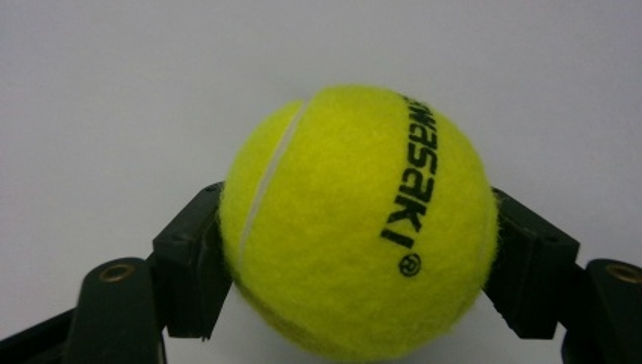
Q: What's the camera depth reading for the ball located at (361, 220)? Answer in a sentence. Write None for anything that's not in the picture.
A: From the viewpoint of this photo, the ball located at (361, 220) is 6.0 centimeters away.
Q: For the log: distance between the spot at (459, 117) and the spot at (211, 143)? Answer in a sentence.
A: As the crow flies, the spot at (459, 117) to the spot at (211, 143) is 12.3 centimeters.
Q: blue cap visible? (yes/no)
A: No.
